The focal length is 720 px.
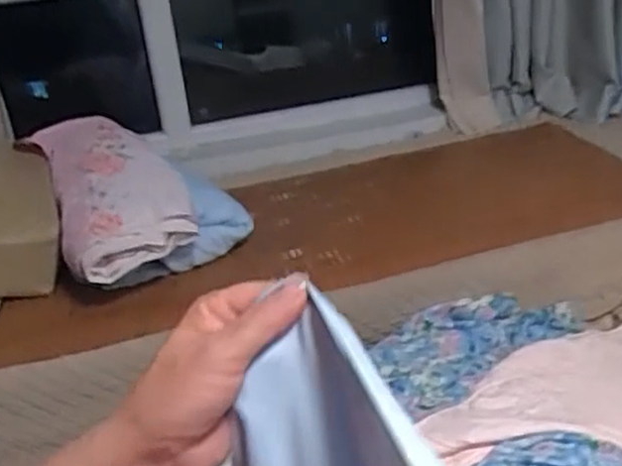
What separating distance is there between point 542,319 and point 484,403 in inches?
17.83

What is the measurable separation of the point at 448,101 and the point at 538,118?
28.0 cm

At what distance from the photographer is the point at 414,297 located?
1463 mm

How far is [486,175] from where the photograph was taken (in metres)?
1.728

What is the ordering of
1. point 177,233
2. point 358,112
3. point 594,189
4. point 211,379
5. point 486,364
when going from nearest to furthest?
point 211,379, point 486,364, point 177,233, point 594,189, point 358,112

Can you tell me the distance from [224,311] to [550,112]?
182.3 cm

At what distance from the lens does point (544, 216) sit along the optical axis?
167.1 cm

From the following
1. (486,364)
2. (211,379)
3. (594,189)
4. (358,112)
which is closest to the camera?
(211,379)

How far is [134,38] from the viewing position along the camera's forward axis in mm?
2003

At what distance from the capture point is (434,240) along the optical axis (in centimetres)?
163.9

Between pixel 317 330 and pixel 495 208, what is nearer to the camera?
pixel 317 330

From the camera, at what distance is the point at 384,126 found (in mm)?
2026

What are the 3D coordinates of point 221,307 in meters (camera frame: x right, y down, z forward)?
(-0.048, 0.041, 0.393)

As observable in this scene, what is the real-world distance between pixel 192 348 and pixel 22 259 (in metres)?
1.064

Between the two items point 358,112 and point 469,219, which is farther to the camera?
point 358,112

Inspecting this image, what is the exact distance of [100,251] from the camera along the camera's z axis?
4.195 ft

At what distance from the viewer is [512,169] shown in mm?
1737

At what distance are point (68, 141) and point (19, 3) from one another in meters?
0.436

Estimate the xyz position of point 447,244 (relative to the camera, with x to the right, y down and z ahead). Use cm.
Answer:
(31.3, 2.6, 163.7)

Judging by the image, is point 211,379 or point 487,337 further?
point 487,337

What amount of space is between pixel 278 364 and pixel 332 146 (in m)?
1.598

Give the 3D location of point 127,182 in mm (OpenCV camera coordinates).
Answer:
(-350, -96, 1394)

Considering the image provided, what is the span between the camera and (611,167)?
1.622m
